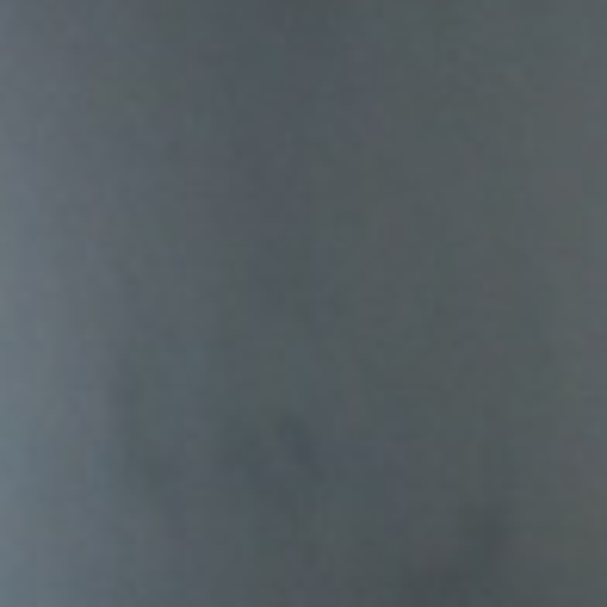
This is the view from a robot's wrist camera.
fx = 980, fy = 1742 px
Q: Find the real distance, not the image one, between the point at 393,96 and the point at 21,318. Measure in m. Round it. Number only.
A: 0.07
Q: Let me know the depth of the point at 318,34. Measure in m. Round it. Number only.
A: 0.18
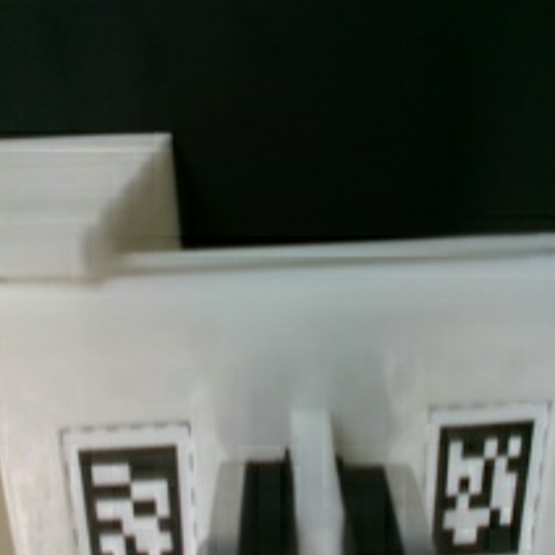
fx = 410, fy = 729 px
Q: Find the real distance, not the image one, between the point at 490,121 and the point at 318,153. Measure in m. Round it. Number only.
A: 0.05
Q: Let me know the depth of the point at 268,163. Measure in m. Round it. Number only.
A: 0.13
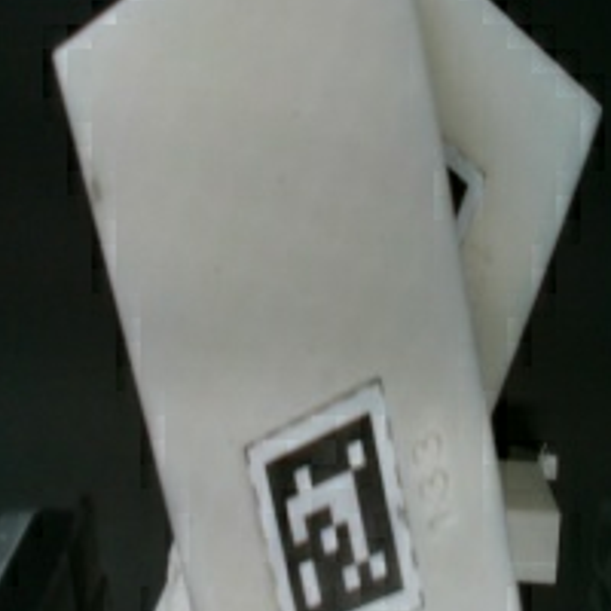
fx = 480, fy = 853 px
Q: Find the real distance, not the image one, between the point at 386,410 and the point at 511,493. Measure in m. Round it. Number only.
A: 0.18
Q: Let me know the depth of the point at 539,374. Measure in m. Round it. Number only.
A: 0.24
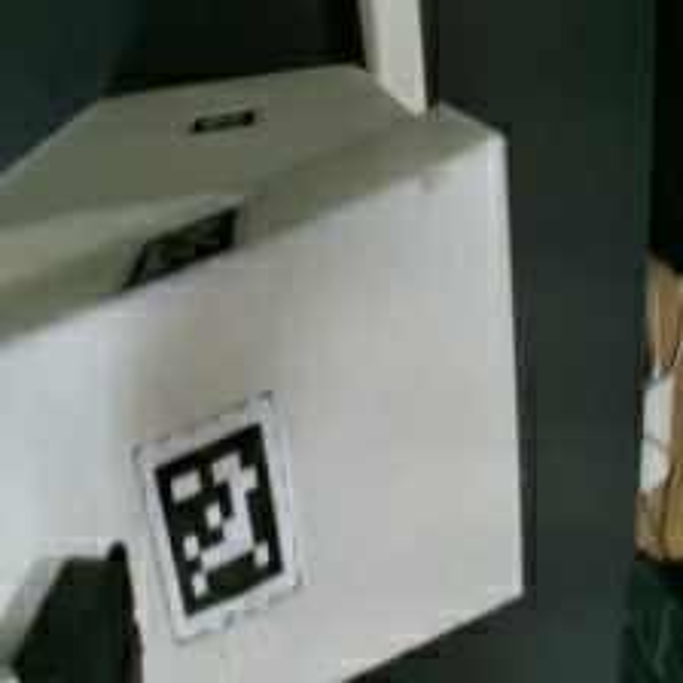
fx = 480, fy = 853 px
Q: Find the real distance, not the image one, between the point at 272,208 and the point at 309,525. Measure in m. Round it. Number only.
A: 0.04
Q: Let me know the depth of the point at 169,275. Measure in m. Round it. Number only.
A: 0.08
